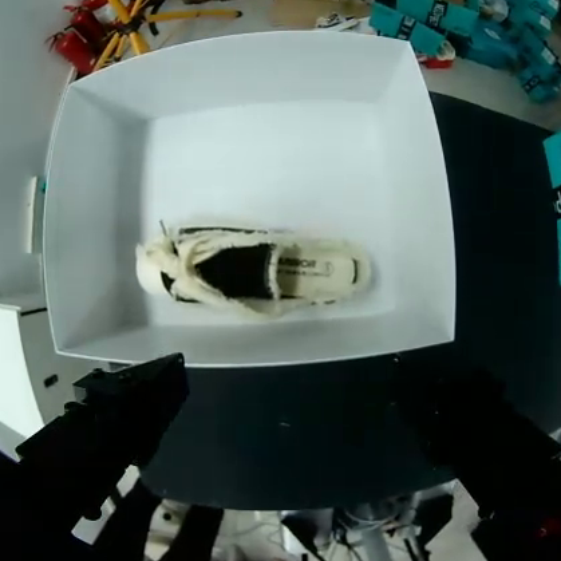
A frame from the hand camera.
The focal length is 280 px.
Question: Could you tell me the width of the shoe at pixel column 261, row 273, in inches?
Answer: roughly 3 in

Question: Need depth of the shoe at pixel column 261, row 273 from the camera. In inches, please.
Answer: 11 in.

